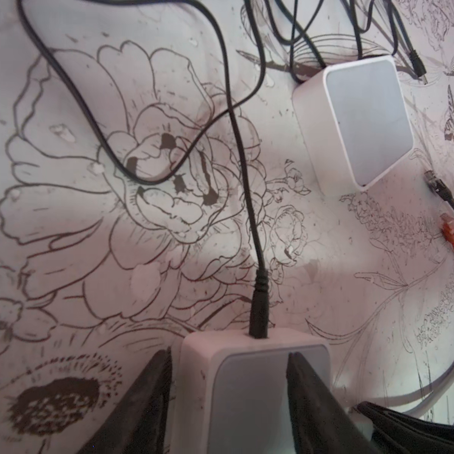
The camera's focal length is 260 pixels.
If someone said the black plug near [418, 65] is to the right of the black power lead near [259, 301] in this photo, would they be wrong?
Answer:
No.
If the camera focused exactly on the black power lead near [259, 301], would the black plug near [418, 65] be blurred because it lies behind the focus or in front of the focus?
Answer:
Behind the focus.
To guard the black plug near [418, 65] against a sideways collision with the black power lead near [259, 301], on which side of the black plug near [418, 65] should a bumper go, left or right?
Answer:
Left.
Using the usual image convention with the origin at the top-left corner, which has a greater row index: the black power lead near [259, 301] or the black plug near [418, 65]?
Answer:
The black power lead.
